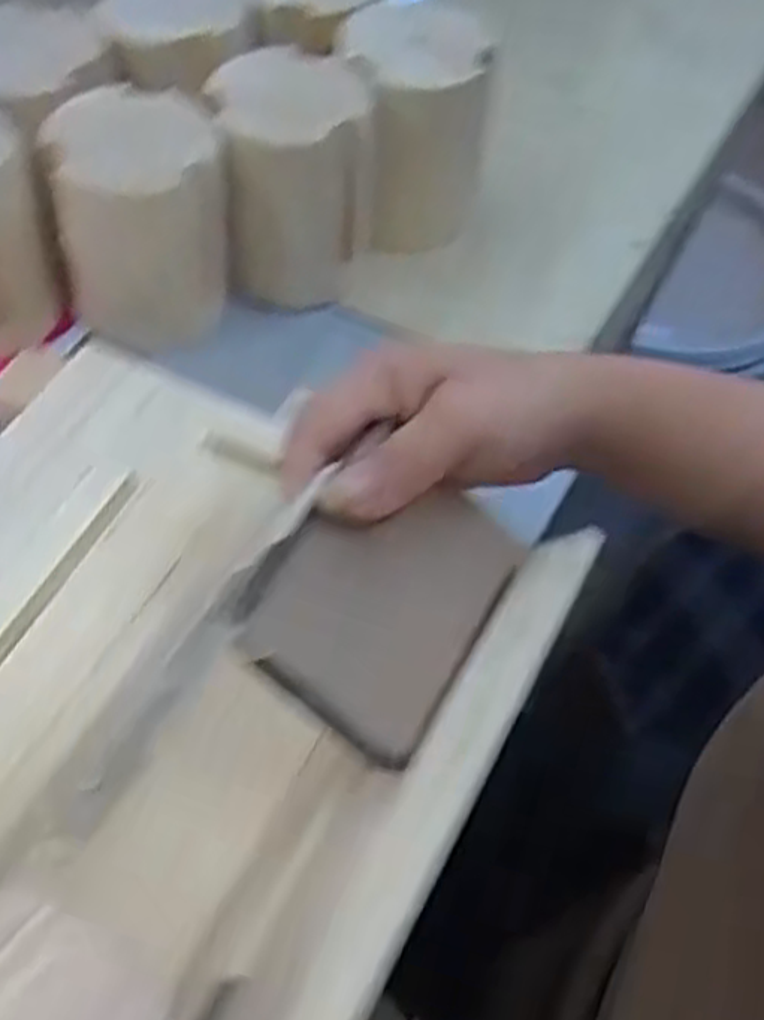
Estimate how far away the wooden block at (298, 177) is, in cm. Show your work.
Endpoints: (278, 46), (319, 306)
Real size ≈ 13.5 cm
Size in pixels = √((319 − 278)² + (306 − 46)²) = 263 px
Focal length ≈ 1050 px
Distance = focal length × real size / size in pixels = 1050 × 13.5 / 263 = 53.9 cm
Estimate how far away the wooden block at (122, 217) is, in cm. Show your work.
Endpoints: (119, 84), (170, 348)
Real size ≈ 13.3 cm
Size in pixels = √((170 − 119)² + (348 − 84)²) = 269 px
Distance = focal length × real size / size in pixels = 1050 × 13.3 / 269 = 51.9 cm
